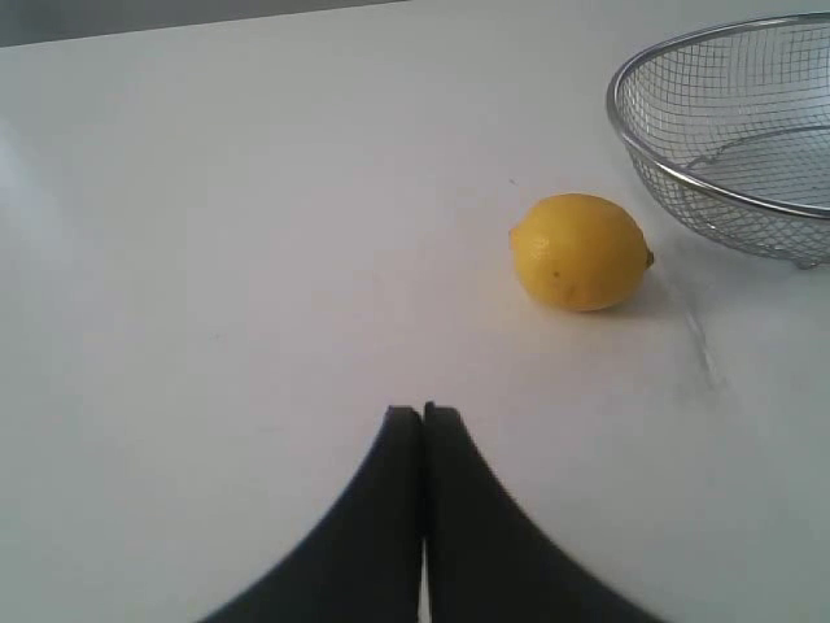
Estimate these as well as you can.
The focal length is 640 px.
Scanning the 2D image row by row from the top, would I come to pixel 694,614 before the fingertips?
no
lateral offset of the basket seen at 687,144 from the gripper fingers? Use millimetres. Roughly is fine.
right: 172 mm
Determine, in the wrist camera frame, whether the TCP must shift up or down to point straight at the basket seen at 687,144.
up
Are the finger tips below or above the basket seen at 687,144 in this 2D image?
below
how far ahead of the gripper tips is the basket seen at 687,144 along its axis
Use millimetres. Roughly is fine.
311 mm
